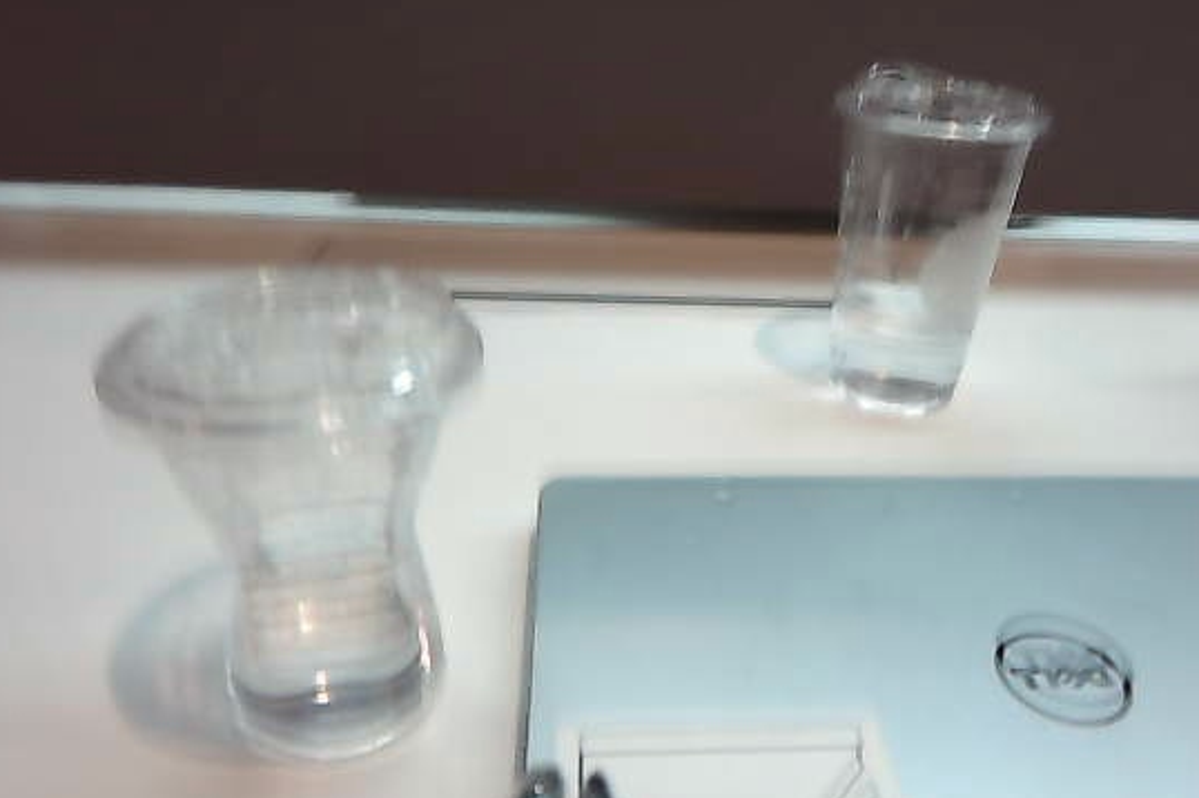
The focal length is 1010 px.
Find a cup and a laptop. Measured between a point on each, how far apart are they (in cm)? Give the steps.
Cup: pixel (934, 143), depth ≈ 43.0 cm
Laptop: pixel (1099, 678), depth ≈ 31.2 cm
Gap in the image plane ≈ 19.6 cm
Depth gap = 43.0 − 31.2 = 11.8 cm
Straight-line distance = √(gap in the image plane² + depth gap²) = √(19.6² + 11.8²) = 22.9 cm
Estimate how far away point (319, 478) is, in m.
0.241
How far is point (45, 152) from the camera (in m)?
0.670
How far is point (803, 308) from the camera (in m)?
0.613
